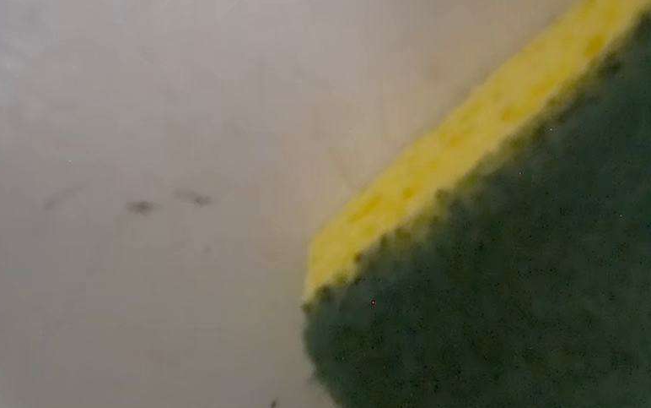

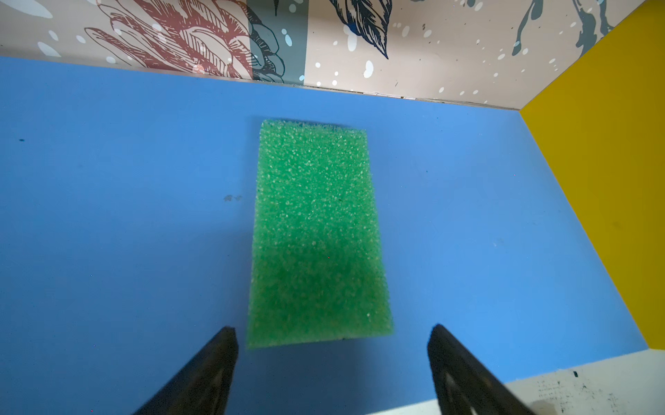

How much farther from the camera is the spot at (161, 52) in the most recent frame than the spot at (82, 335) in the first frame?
0.275 meters
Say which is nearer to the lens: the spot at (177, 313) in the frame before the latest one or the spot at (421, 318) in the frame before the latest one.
the spot at (421, 318) in the frame before the latest one
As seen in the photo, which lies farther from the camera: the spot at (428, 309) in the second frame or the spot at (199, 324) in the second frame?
the spot at (428, 309) in the second frame
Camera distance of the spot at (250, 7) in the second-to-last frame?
0.065 meters
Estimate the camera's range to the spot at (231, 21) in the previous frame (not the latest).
0.065 meters
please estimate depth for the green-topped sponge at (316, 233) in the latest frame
0.125 meters
